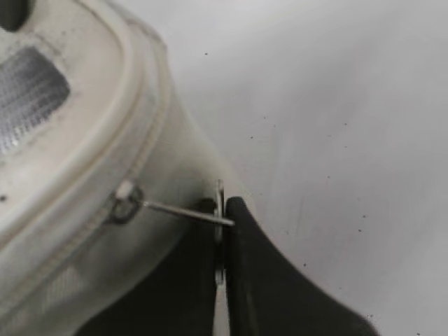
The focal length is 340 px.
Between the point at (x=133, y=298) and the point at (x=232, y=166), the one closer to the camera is the point at (x=133, y=298).
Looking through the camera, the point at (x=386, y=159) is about 19 cm away.
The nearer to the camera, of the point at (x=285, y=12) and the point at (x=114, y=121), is the point at (x=114, y=121).
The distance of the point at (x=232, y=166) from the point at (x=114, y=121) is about 15 cm.
